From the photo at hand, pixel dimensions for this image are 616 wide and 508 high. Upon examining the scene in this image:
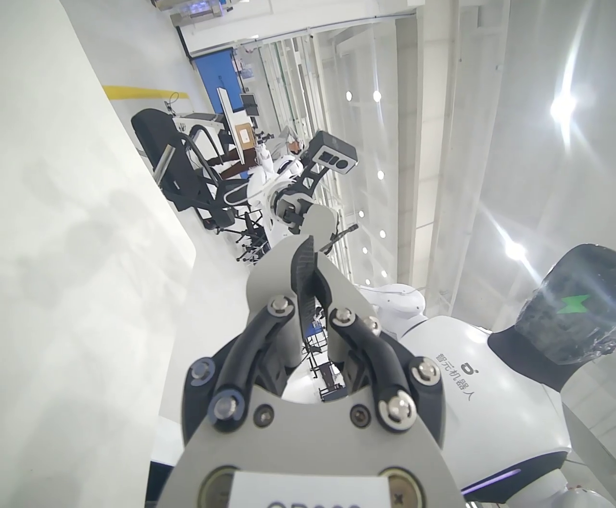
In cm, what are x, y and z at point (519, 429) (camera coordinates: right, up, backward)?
(29.6, -25.3, -29.8)

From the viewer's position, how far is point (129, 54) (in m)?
2.044

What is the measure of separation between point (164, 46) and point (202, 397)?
4.986m

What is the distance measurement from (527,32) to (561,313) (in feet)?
15.787

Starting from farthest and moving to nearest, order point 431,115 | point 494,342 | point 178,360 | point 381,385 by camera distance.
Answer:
1. point 431,115
2. point 178,360
3. point 494,342
4. point 381,385

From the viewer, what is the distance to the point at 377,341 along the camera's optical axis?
0.257 ft

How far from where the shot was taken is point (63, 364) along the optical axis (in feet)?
0.710

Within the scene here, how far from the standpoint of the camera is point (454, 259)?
5.397 meters

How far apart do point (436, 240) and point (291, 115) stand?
16.227ft

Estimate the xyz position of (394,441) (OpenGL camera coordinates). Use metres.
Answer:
(0.021, -0.048, -0.056)

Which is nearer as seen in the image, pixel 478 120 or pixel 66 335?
pixel 66 335

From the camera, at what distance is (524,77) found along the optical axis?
3.071m

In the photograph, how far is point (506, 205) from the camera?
13.051ft

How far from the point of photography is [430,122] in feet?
14.394

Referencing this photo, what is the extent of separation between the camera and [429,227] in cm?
563.5

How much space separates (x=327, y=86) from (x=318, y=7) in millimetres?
1617

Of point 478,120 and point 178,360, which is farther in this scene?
point 478,120

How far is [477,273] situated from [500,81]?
3608mm

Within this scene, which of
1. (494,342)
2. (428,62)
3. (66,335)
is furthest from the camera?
(428,62)

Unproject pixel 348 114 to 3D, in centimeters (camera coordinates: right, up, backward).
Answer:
(89.7, 362.5, -589.2)

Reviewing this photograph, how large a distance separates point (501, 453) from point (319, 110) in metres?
6.785

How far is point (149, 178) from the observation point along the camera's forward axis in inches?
20.73
